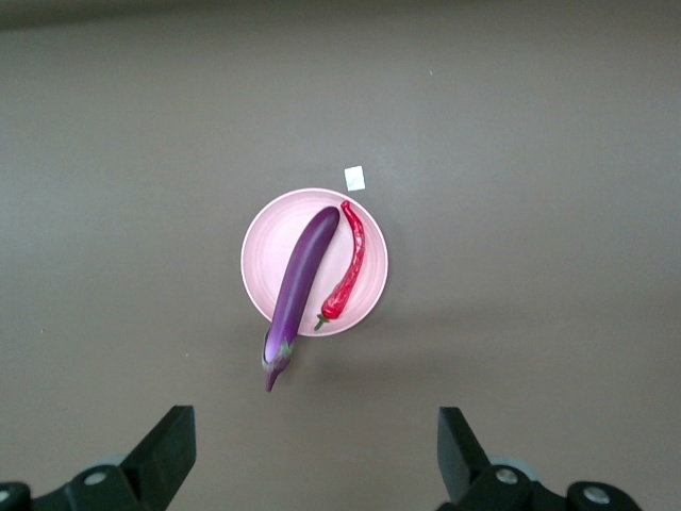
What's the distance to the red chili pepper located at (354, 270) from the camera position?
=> Around 21.9 in.
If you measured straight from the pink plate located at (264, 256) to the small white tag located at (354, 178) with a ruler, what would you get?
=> Around 6.4 in.
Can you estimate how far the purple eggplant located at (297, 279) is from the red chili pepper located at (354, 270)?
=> Around 3.1 in.
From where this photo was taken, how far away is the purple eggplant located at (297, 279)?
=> Around 21.1 in.
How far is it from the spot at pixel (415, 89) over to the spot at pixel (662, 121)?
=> Around 12.6 in.
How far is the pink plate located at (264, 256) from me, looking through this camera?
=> Around 22.3 in.
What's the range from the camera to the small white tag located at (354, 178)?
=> Around 22.2 in.
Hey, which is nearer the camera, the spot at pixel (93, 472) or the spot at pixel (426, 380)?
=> The spot at pixel (93, 472).
